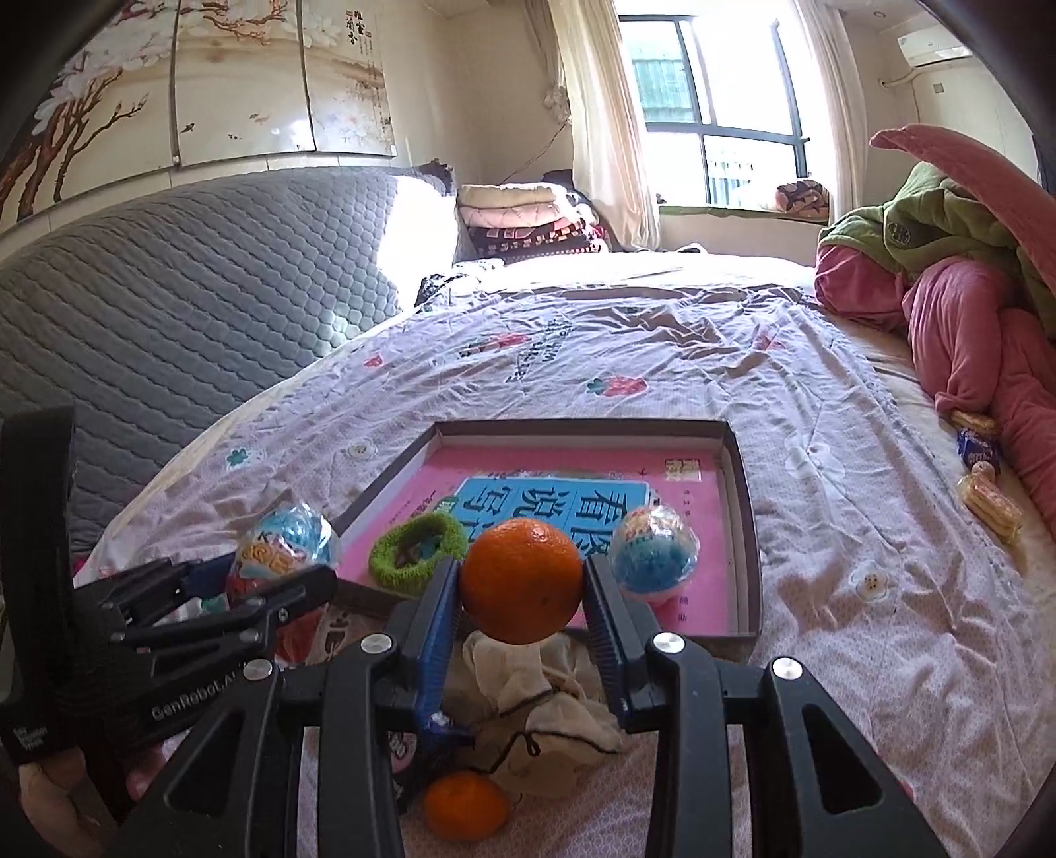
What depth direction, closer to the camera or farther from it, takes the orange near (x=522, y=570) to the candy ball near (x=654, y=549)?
Farther.

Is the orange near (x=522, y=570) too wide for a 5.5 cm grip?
No.

